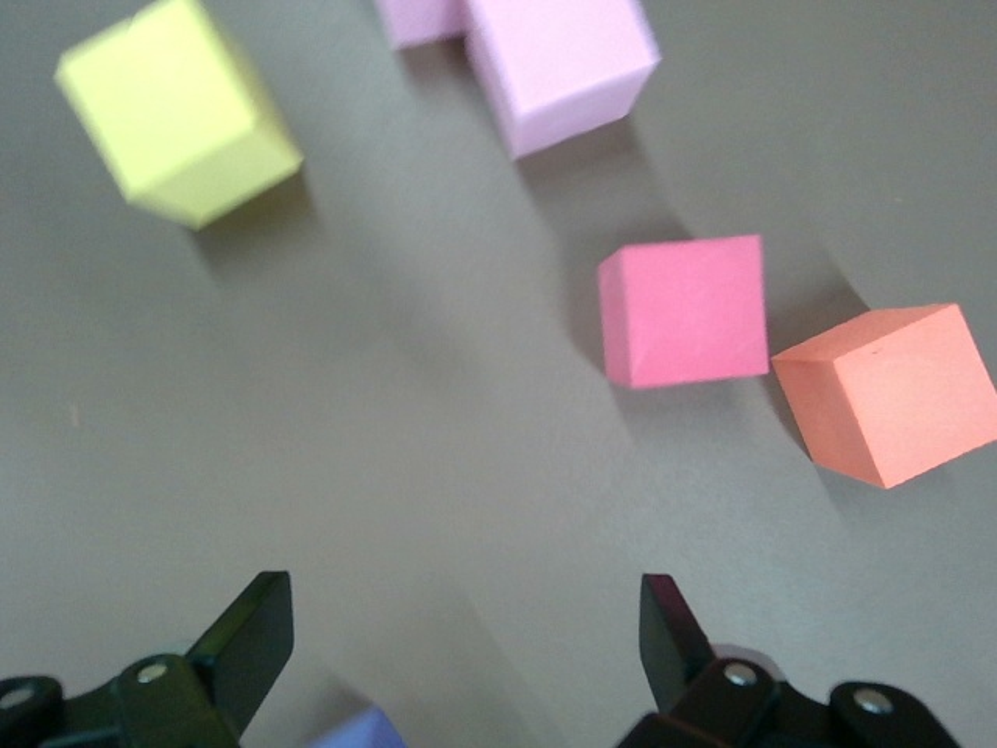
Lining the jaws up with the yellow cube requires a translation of 124mm to the left and 164mm up.
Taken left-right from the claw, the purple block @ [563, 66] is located 35mm to the right.
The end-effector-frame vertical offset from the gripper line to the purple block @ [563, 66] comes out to 184mm up.
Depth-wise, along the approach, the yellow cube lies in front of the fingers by 98mm.
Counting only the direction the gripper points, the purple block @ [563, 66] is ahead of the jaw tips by 101mm.
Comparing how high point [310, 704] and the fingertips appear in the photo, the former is lower.
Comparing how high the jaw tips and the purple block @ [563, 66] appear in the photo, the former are lower.
